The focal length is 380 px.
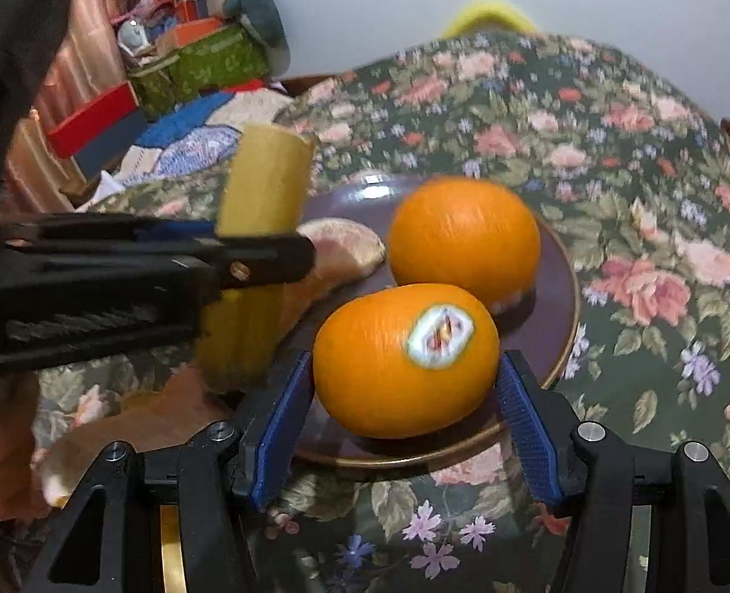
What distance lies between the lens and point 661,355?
13.4 cm

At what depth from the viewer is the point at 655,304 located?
0.500ft

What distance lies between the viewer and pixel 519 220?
0.443 feet

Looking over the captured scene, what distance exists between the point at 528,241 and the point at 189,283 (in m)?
0.120

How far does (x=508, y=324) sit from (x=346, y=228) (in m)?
0.107

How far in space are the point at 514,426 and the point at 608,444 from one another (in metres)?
0.030

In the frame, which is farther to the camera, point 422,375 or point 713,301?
point 713,301

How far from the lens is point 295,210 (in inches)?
5.53

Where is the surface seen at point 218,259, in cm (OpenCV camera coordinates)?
(-4.2, -1.0, 10.3)

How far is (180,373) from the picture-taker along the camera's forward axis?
0.166m

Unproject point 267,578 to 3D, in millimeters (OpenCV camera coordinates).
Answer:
(-41, 110, 113)

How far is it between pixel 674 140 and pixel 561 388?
314 millimetres

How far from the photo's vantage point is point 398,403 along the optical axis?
0.102 m

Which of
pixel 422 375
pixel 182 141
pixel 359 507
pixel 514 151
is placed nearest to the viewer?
pixel 422 375

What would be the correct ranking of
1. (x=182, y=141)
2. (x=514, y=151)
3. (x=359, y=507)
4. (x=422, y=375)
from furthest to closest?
(x=182, y=141) → (x=514, y=151) → (x=359, y=507) → (x=422, y=375)

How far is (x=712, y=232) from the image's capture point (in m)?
0.187

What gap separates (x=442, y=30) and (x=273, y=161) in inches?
52.80

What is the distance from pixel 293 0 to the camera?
46.36 inches

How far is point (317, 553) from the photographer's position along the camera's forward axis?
120 mm

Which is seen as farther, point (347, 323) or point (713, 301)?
point (713, 301)

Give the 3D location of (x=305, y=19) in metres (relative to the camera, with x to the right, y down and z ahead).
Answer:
(-0.277, -1.125, 1.235)

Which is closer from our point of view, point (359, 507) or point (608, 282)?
point (359, 507)

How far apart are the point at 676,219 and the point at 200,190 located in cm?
39.4
